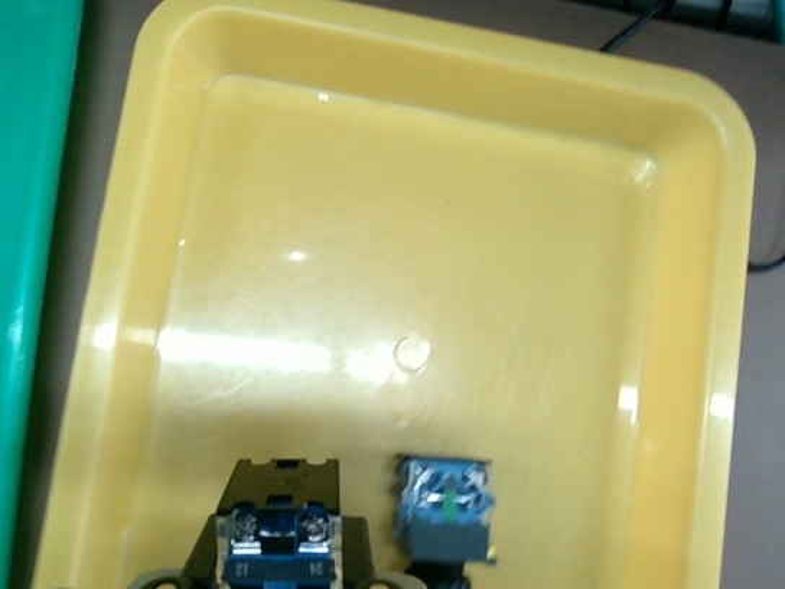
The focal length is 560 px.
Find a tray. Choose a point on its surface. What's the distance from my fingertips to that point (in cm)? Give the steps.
Where the fingertips would meet: pixel (290, 552), depth ≈ 16.4 cm
Tray: pixel (391, 234), depth ≈ 25.1 cm
Forward = object depth - fingertip depth = 25.1 - 16.4 = 8.7 cm
Right of the fingertips ≈ 4.0 cm
Down from the fingertips ≈ -11.1 cm
Total distance = √(forward² + right² + down²) = √(8.7² + 4.0² + (-11.1)²) = 14.7 cm
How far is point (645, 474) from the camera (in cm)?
24.8
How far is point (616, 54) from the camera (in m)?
0.269
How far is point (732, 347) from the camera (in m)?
0.231
